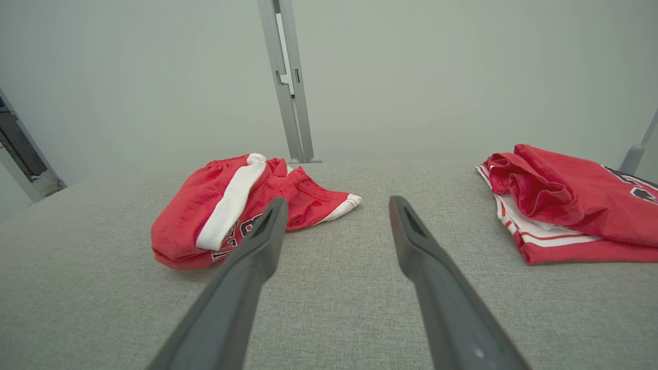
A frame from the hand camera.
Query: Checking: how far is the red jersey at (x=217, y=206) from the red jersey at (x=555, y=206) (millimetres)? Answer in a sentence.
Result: It comes to 327mm.
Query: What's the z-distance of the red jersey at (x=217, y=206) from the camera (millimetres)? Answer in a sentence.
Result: The depth is 235mm.
